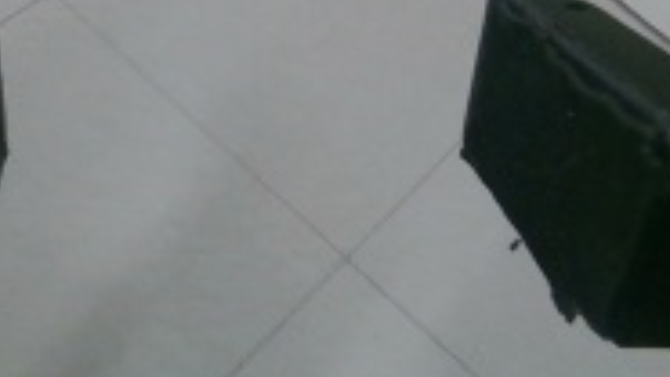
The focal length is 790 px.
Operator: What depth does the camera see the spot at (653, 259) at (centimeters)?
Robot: 7.9
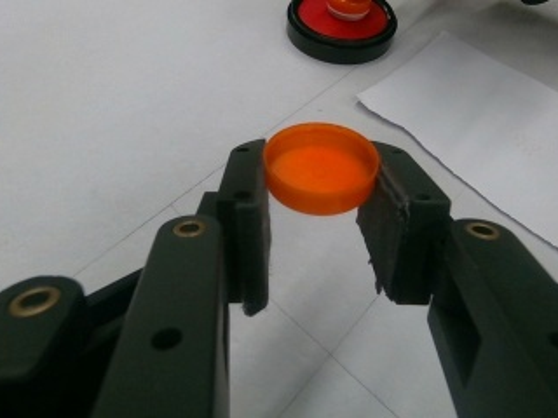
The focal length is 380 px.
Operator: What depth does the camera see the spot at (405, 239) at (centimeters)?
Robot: 8.3
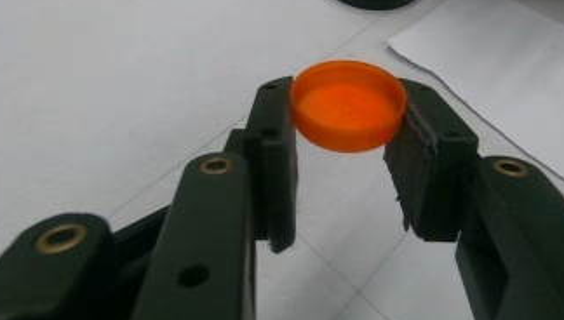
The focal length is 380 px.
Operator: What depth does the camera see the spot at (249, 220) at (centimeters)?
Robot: 7.1
